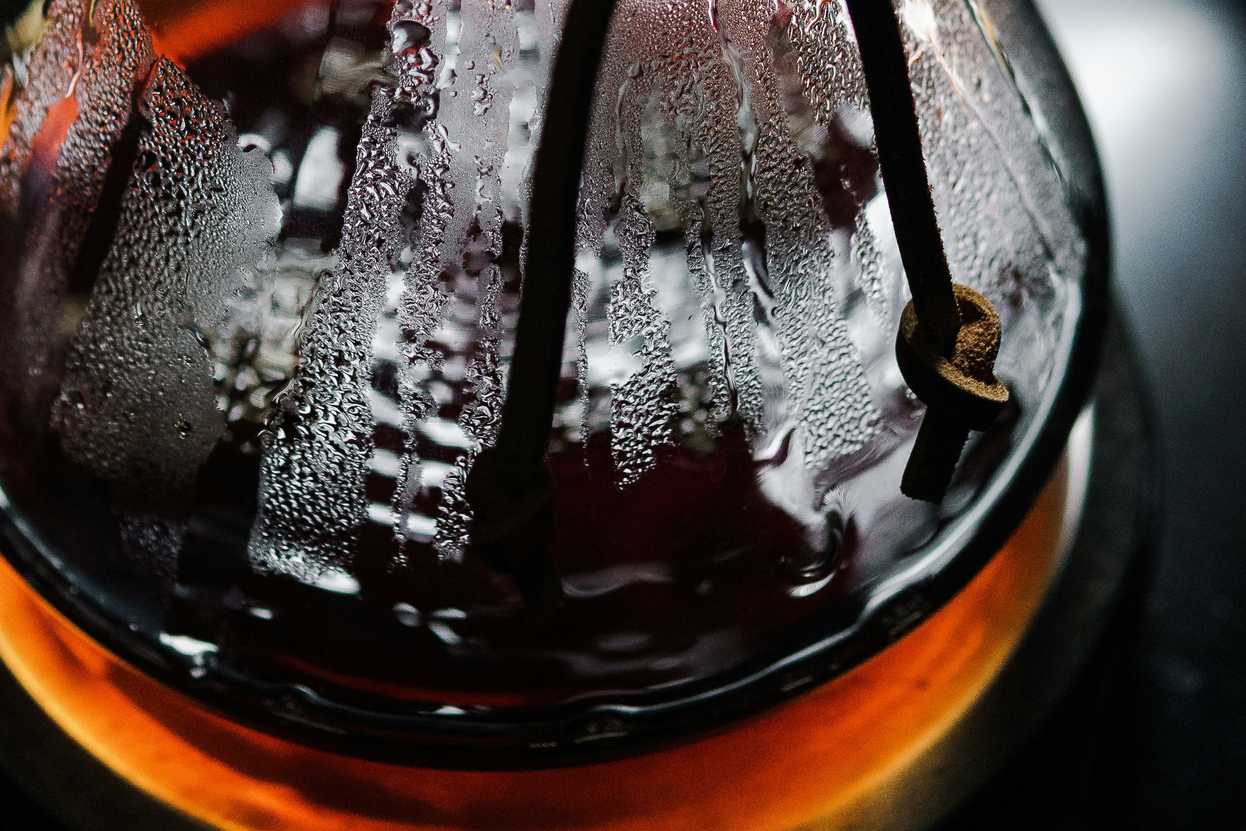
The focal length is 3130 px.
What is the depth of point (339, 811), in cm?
36.0
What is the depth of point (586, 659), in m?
0.348
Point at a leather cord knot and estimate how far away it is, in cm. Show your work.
Pixel: (949, 388)
Opposite edges: (931, 500), (967, 284)
Size in pixels = √((967 - 931)² + (500 - 284)²) = 219 px
Physical size ≈ 2.2 cm
Distance from the camera = focal length × physical size / size in pixels = 3130 × 2.2 / 219 = 31.4 cm
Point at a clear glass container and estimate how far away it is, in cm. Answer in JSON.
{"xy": [365, 290], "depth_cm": 34.6}
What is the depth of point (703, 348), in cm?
34.6
